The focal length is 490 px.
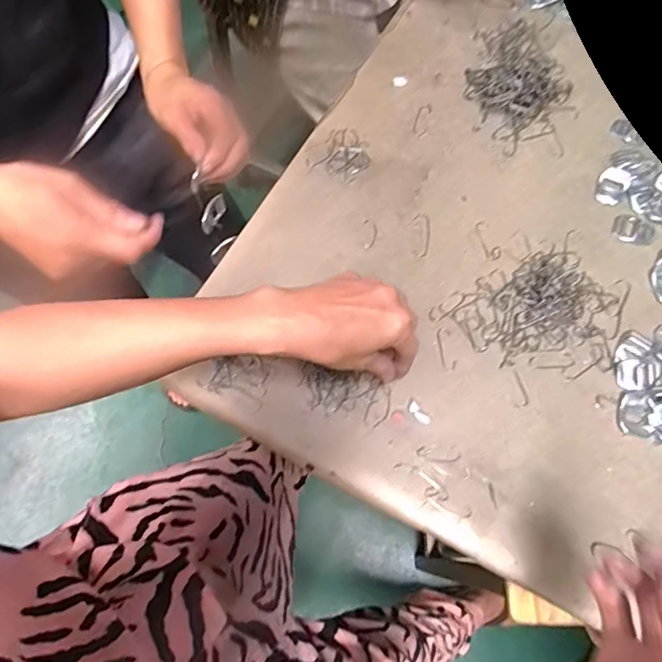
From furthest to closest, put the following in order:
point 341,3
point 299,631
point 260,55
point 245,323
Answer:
point 260,55 → point 341,3 → point 299,631 → point 245,323

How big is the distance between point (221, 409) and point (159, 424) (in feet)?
2.784

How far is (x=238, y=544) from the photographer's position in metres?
0.491

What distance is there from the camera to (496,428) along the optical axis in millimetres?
427

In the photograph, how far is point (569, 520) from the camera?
40.0 centimetres

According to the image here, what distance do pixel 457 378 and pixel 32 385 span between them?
0.332 m

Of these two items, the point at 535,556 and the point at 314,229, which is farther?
the point at 314,229

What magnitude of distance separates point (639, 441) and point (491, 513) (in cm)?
14.8

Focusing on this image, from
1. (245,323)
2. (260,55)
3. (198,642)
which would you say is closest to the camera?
(245,323)

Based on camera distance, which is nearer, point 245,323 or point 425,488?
point 245,323

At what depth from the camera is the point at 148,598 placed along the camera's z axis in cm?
36.4

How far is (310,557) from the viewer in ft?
3.685

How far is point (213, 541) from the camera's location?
1.520 feet

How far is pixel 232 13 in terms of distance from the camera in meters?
0.801

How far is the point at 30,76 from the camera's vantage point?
0.408 m

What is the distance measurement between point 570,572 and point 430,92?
1.656 feet

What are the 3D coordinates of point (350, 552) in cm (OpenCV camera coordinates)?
(4.5, 50.2, 109.9)

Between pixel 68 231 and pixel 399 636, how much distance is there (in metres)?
0.652

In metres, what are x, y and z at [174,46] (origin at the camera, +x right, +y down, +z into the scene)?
(-0.148, -0.269, 0.459)

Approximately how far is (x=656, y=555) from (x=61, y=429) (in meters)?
1.253

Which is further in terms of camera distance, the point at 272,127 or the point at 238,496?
the point at 272,127

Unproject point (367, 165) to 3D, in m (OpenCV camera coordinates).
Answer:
(0.040, -0.180, 0.527)

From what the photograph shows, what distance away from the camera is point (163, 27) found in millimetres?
453
